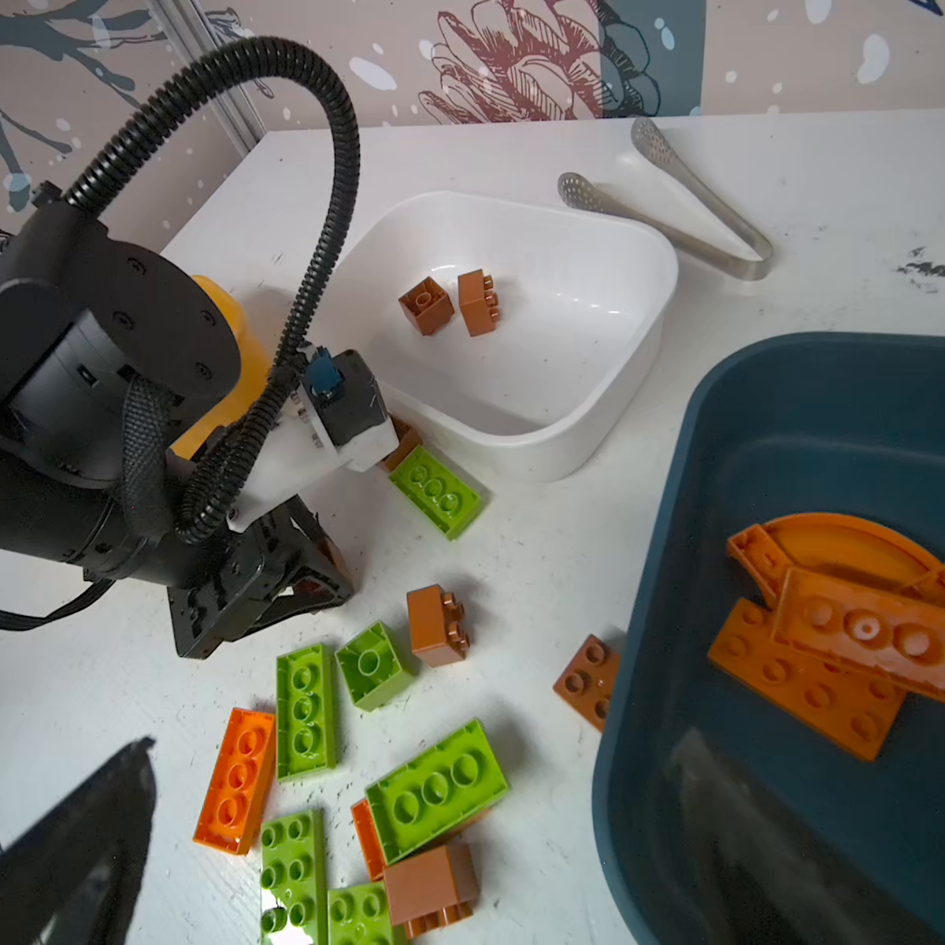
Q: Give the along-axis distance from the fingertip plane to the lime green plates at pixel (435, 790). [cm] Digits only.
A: 9.6
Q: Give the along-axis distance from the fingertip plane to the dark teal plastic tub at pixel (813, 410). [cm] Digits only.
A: 18.4
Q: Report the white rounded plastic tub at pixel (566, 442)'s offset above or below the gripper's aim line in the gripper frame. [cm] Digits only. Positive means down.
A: 3.0
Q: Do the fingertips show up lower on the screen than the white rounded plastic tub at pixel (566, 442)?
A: yes
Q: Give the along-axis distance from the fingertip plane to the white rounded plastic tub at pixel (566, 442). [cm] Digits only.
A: 19.2
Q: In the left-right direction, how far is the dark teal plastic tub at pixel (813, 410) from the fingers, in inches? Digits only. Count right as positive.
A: 7.8
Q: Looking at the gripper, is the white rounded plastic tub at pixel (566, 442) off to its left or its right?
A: right
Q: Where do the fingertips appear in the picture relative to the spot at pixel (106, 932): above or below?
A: above
